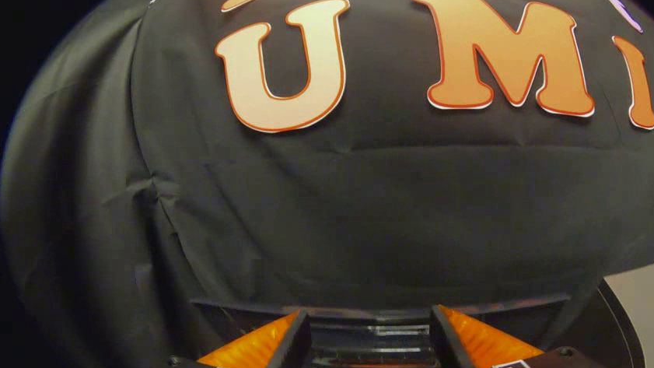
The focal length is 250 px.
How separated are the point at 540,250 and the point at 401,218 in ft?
1.101

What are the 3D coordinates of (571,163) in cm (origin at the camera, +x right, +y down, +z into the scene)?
(47.0, -6.8, 32.5)

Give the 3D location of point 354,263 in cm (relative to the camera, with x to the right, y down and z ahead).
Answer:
(5.8, 20.4, 54.6)

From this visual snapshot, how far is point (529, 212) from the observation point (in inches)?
15.15

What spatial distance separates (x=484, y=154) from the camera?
39.1cm

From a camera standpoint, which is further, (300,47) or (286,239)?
(286,239)

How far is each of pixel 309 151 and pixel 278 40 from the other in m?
0.284

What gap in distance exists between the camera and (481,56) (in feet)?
1.090

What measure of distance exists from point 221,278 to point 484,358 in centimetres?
72.6

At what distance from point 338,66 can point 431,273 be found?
0.521m

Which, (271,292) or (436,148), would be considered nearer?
(436,148)

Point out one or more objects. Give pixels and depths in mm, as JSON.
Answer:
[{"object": "wall", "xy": [361, 219], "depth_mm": 507}]

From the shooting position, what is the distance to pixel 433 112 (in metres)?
0.400

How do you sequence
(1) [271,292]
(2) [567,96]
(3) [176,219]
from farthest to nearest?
(1) [271,292]
(3) [176,219]
(2) [567,96]

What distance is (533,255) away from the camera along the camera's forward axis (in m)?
0.399

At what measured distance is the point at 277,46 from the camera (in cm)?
44.7

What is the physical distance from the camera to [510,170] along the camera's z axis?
38.1 cm

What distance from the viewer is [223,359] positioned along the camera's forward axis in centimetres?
7.9
